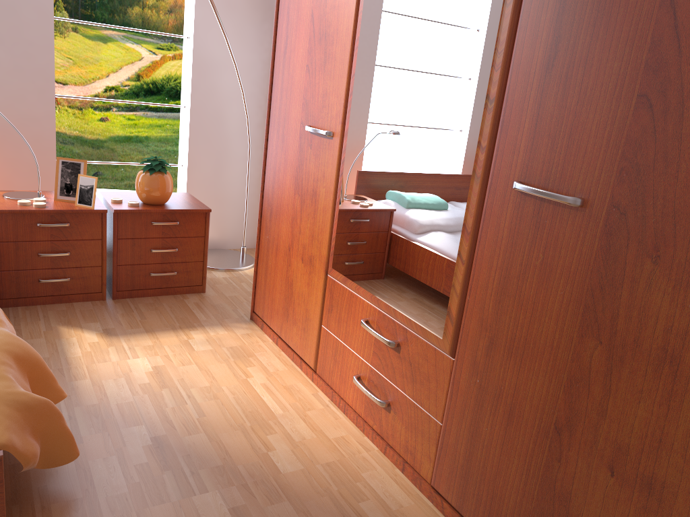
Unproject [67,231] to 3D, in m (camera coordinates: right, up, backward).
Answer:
(-1.19, 0.11, -2.55)

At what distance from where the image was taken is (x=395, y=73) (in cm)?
169

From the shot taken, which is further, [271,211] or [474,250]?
[271,211]

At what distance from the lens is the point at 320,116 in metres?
2.08

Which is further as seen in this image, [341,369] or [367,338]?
[341,369]

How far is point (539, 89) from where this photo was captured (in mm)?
1268

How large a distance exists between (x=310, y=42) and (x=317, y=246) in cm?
72

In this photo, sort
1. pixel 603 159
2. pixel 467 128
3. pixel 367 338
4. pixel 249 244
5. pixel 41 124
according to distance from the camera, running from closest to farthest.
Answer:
pixel 603 159
pixel 467 128
pixel 367 338
pixel 41 124
pixel 249 244

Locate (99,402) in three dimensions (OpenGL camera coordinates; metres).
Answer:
(-0.79, -0.46, -1.92)

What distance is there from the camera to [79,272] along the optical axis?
2.63 metres

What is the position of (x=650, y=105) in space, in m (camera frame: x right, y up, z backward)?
(0.54, 0.27, -1.06)

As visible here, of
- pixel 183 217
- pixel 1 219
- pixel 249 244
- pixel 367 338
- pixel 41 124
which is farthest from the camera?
pixel 249 244

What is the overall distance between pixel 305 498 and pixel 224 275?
181 centimetres

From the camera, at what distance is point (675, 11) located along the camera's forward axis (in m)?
1.02

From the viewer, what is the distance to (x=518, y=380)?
4.45 ft

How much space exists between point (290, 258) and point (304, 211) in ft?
0.73

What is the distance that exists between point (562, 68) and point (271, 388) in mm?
1443

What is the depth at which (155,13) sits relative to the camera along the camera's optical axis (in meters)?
4.80

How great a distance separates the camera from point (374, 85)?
5.85 ft

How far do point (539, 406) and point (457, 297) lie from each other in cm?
34

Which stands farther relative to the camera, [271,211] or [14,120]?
[14,120]

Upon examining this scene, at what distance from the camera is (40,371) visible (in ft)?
5.30

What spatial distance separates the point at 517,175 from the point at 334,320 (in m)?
0.95
